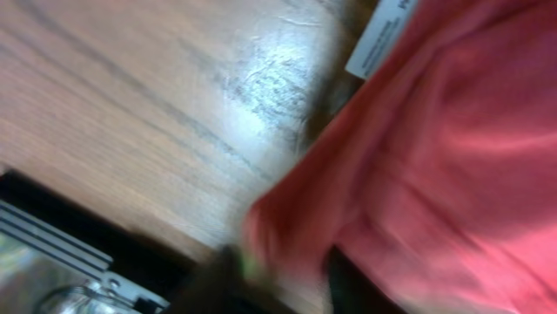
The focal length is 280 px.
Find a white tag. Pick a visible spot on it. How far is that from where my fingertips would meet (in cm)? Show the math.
Where the fingertips would meet: at (277, 257), depth ≈ 9.5 cm
White tag: at (359, 68), depth ≈ 10.6 cm
Ahead = object depth − fingertip depth = 10.6 − 9.5 = 1.1 cm
Right of the fingertips ≈ 3.1 cm
Down from the fingertips ≈ -6.7 cm
Total distance = √(ahead² + right² + down²) = √(1.1² + 3.1² + (-6.7)²) = 7.5 cm
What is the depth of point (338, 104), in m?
0.117
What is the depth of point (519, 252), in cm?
12.4
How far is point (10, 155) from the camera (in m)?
0.196
